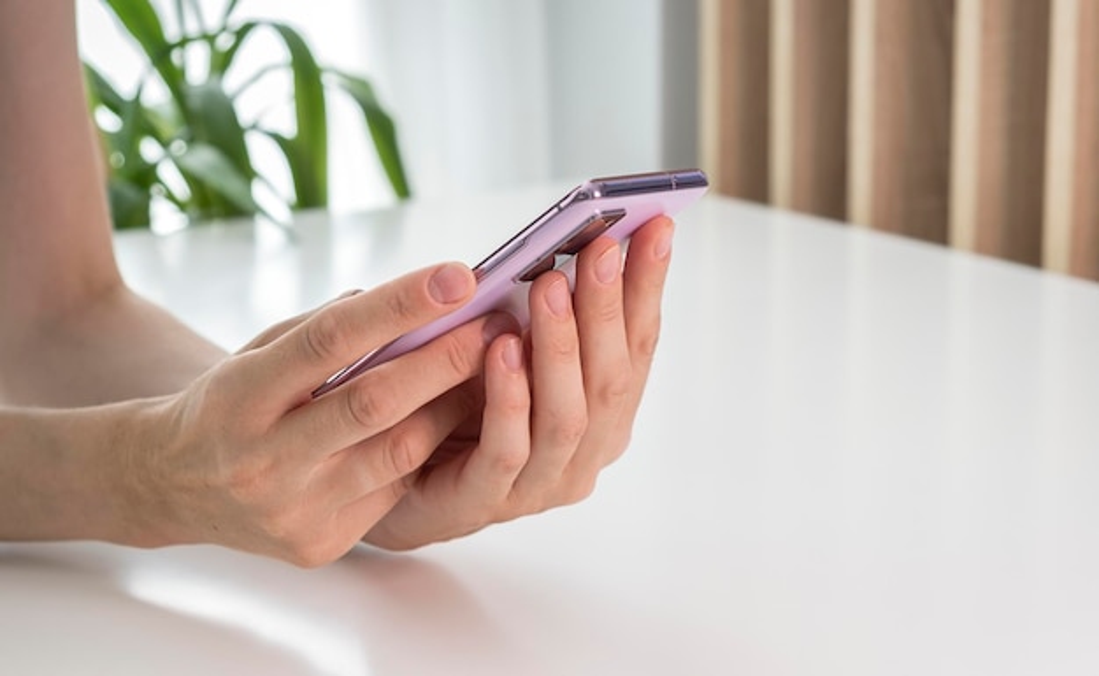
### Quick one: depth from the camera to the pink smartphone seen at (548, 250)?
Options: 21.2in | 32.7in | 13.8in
32.7in

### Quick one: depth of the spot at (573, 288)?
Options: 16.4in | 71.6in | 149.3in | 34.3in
34.3in

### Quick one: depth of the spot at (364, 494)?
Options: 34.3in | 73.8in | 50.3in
34.3in

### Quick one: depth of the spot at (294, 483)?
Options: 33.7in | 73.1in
33.7in

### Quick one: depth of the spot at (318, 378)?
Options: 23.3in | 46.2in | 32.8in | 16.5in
32.8in

